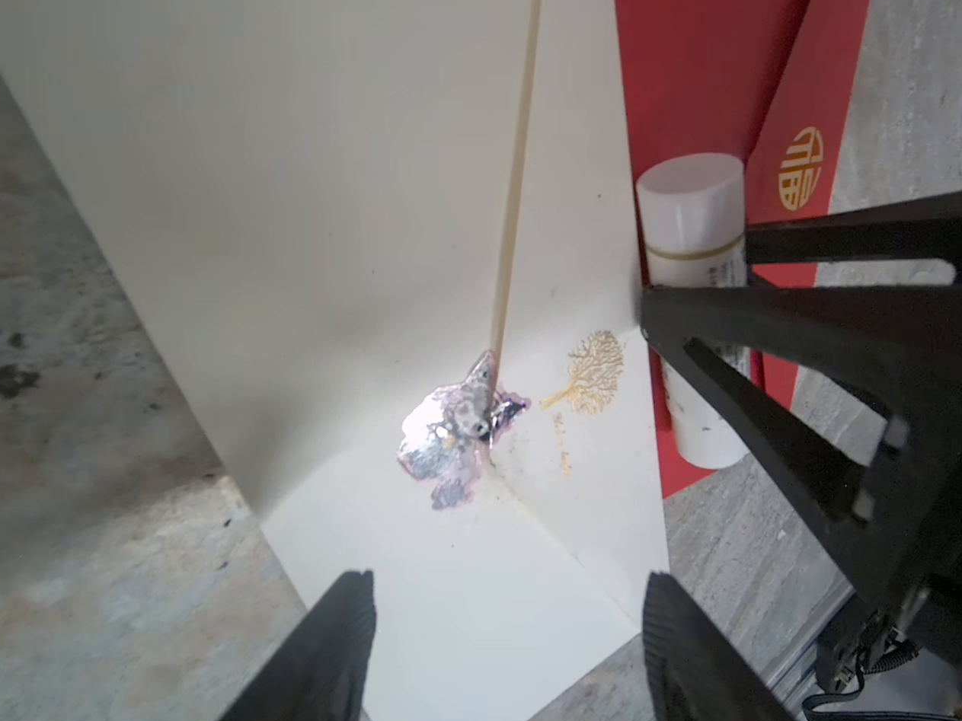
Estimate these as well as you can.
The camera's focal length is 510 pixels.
Query: From the tips of the fingers, how far forward along the approach axis is the gold tree in m? Answer in JSON.
Result: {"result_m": 0.061}
Query: How distant is the gold emblem at (803,161) from the gripper fingertips in m? Answer in JSON.
Result: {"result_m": 0.158}
Query: Report fingertip-to-white tube range. Report lengths in m. Answer in JSON.
Result: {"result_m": 0.092}
Query: What's the forward offset of the purple glitter sticker from the fingertips along the tool axis in m? Answer in JSON.
Result: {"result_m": 0.043}
Query: Vertically, in the gripper's view, how far is the purple glitter sticker from the jaws' center line in m? Answer in JSON. Count down as positive.
Result: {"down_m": -0.006}
Query: Can you confirm the gold tree lies to the right of the end effector? Answer in JSON.
Result: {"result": true}
